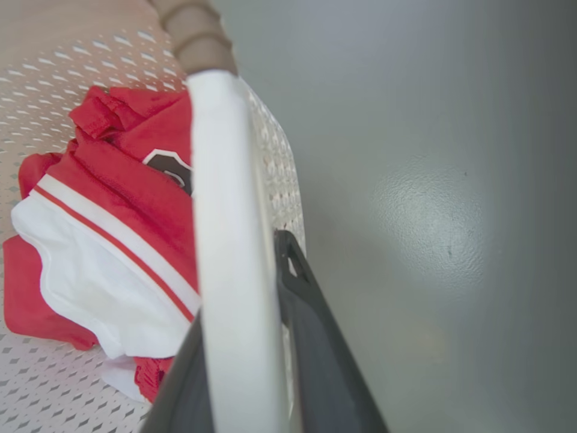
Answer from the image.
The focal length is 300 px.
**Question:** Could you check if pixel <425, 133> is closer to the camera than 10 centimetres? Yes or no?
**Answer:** no

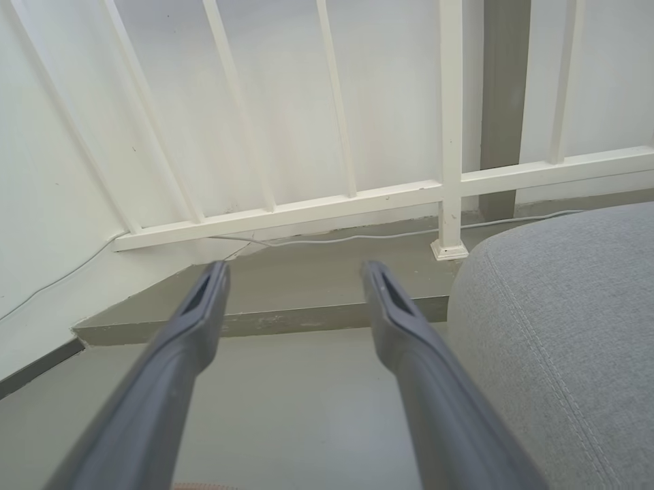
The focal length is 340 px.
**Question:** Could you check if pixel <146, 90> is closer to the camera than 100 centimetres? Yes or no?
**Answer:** yes

